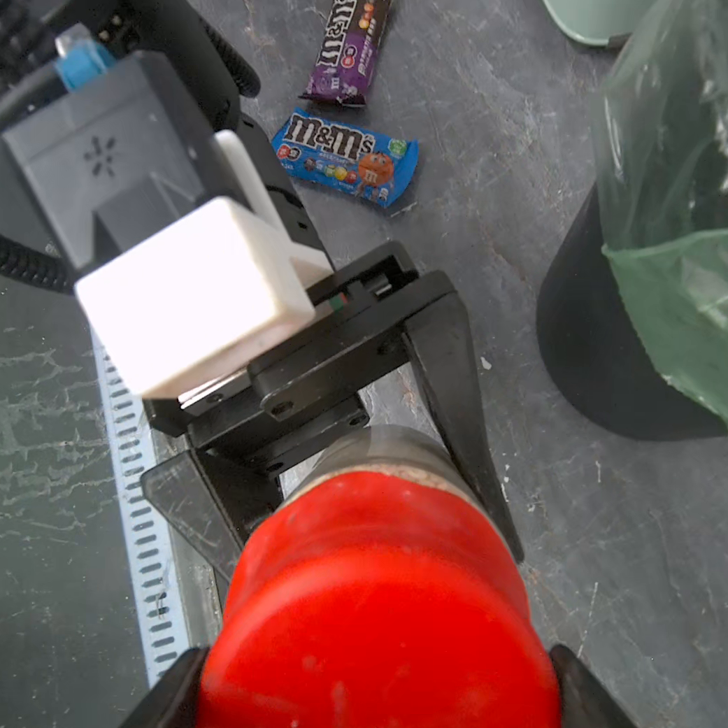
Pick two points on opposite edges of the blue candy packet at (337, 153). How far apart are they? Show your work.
Actual size ≈ 12.9 cm
Endpoints: (277, 133), (411, 179)
Size in pixels = sqrt((411 - 277)^2 + (179 - 133)^2) = 142 px
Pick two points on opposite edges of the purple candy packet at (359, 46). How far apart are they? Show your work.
Actual size ≈ 5.1 cm
Endpoints: (324, 35), (379, 52)
Size in pixels = sqrt((379 - 324)^2 + (52 - 35)^2) = 58 px
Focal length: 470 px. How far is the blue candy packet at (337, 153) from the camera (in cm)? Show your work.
Distance = focal length * actual size / size in pixels = 470 * 12.9 / 142 = 42.7 cm
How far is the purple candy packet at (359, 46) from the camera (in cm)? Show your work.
Distance = focal length * actual size / size in pixels = 470 * 5.1 / 58 = 41.3 cm
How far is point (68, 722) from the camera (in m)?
0.376
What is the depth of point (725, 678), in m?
0.336
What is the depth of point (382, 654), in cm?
7.4
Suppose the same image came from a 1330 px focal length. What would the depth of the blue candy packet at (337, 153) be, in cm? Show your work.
Distance = focal length * actual size / size in pixels = 1330 * 12.9 / 142 = 120.8 cm
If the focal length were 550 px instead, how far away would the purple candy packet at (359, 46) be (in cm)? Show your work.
Distance = focal length * actual size / size in pixels = 550 * 5.1 / 58 = 48.4 cm
